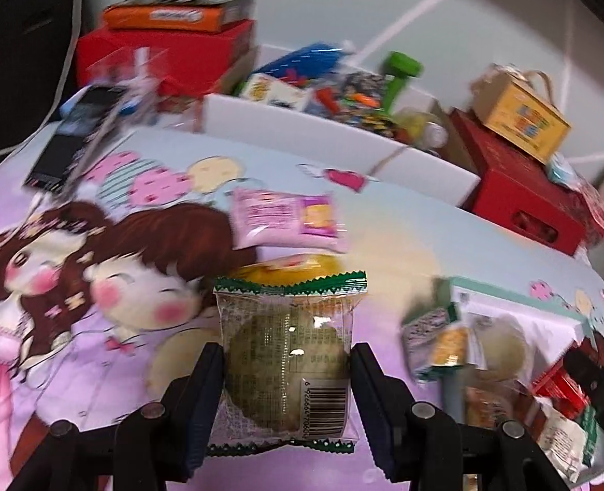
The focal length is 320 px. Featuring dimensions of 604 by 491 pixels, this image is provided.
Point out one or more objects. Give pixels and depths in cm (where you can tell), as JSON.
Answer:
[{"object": "tray", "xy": [518, 300], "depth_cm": 31.0}, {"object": "clear green-edged cake packet", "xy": [285, 358]}, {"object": "pink packet", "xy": [288, 219], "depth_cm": 28.0}, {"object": "phone", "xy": [77, 135], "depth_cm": 28.2}]

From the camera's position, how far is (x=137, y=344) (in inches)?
8.02

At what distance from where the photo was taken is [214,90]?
41.1 centimetres

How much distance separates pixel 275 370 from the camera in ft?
0.356

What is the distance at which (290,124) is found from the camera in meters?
0.405

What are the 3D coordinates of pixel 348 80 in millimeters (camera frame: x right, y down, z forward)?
(97, -335, 580)

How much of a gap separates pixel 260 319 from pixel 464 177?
428 millimetres

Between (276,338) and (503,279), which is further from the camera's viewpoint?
(503,279)

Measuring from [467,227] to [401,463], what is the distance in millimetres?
409

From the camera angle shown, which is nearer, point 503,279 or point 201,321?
point 201,321

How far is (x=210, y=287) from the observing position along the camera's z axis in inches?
9.79

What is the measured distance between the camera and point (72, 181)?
0.267 m

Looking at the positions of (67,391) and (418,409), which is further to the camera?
(67,391)

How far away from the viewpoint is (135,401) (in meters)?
0.179

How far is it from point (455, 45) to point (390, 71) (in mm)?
169

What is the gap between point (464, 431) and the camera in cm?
6.8

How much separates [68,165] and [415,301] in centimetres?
39.0

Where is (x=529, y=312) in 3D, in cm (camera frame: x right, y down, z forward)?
(29.0, 7.8, 32.2)
